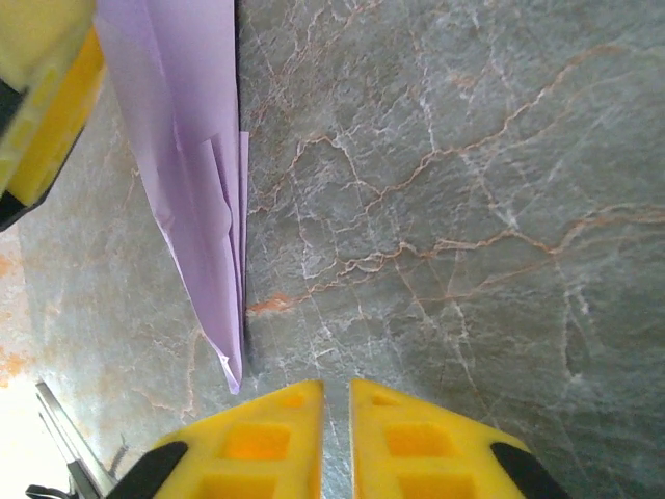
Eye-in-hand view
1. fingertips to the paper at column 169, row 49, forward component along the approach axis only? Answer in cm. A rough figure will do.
11 cm
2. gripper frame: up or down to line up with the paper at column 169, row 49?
Up
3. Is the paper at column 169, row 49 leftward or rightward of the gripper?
Left
